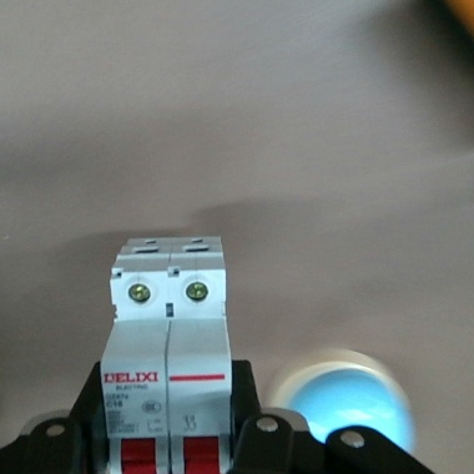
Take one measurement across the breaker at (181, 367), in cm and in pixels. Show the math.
Physical size ≈ 3.6 cm
Opposite edges: (101, 373), (229, 365)
Size in pixels = √((229 − 101)² + (373 − 365)²) = 128 px
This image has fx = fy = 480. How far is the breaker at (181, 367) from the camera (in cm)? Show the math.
Depth = focal length × physical size / size in pixels = 480 × 3.6 / 128 = 13.5 cm
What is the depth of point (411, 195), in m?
0.218
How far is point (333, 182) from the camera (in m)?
0.217
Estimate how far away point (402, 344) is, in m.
0.238
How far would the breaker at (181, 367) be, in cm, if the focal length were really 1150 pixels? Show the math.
Depth = focal length × physical size / size in pixels = 1150 × 3.6 / 128 = 32.3 cm
